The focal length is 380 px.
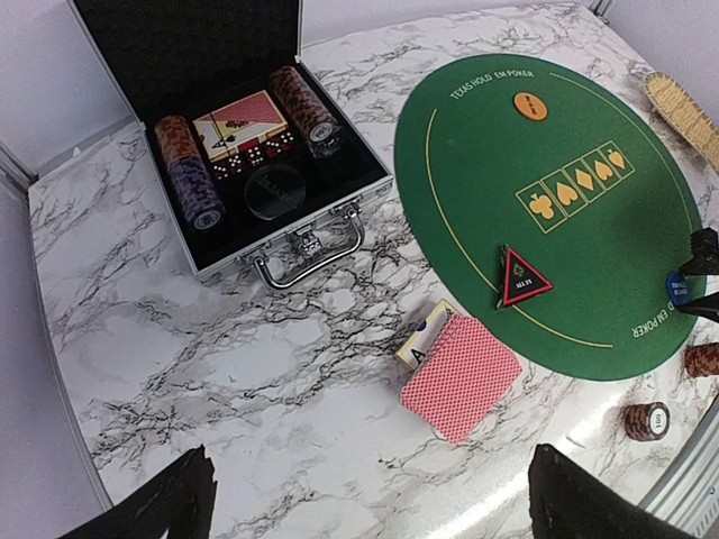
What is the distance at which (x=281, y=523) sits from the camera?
27.1 cm

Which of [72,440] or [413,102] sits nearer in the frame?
[72,440]

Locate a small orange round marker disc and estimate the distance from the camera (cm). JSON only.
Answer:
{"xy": [530, 107], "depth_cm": 44.9}

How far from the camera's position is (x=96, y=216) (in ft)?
1.145

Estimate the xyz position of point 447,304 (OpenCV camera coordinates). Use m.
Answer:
(0.072, 0.024, 0.329)

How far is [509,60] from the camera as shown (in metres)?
0.486

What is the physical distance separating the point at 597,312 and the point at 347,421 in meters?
0.282

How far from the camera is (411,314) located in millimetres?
342

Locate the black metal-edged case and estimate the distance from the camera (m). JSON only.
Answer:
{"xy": [305, 262], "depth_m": 0.351}

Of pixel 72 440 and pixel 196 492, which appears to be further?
pixel 72 440

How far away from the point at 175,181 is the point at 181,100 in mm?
109

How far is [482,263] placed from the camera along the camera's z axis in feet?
1.191

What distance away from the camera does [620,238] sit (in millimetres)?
391

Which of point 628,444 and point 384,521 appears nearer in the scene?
point 384,521

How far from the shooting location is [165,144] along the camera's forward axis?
33.6 centimetres

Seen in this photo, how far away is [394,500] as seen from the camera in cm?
28.6

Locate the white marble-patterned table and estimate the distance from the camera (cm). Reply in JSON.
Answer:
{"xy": [226, 372], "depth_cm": 31.2}

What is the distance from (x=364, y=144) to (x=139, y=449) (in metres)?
0.365

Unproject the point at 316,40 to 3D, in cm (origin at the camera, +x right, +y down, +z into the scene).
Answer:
(-7.1, -33.7, 46.6)

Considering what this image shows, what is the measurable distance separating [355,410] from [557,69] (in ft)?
1.908
